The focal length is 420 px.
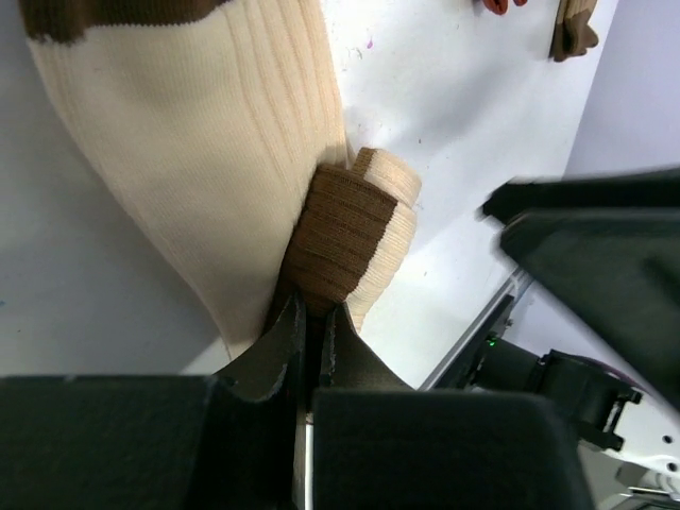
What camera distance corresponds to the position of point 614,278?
0.10 meters

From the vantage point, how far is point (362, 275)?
138 millimetres

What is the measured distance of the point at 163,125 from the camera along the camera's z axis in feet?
0.31

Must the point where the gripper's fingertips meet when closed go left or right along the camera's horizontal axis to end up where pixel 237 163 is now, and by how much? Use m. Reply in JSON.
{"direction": "left", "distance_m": 0.022}

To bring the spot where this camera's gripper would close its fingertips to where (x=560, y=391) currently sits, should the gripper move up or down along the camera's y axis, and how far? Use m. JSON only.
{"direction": "down", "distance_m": 0.114}

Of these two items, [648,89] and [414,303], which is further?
[648,89]

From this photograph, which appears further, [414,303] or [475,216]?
[475,216]

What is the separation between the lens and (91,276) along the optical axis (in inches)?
4.05

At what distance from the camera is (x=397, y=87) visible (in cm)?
17.8

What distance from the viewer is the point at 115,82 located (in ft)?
0.28

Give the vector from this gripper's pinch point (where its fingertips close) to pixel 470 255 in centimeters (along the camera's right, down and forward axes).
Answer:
(11.6, -2.0, 19.9)

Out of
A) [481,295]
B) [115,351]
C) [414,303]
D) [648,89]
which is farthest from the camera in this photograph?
[648,89]

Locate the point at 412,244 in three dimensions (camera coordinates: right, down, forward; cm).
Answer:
(4.5, -0.8, 24.9)

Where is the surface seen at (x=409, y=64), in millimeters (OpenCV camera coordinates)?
(31, -84, 179)

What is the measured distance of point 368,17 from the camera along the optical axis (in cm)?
14.8

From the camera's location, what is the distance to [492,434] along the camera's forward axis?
0.03 metres

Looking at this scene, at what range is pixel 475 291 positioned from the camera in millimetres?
409

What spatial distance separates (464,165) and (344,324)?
190 mm

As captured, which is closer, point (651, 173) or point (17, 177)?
point (17, 177)

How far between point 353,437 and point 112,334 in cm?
10.3

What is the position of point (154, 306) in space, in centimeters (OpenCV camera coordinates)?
(-5.4, 1.4, 12.1)

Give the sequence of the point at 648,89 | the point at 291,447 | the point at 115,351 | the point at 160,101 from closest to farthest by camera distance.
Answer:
the point at 291,447
the point at 160,101
the point at 115,351
the point at 648,89

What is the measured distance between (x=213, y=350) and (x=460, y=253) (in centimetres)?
23.2

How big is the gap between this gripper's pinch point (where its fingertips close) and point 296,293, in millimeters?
14

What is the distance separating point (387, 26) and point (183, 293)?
123 mm

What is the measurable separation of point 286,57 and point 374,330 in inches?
6.71
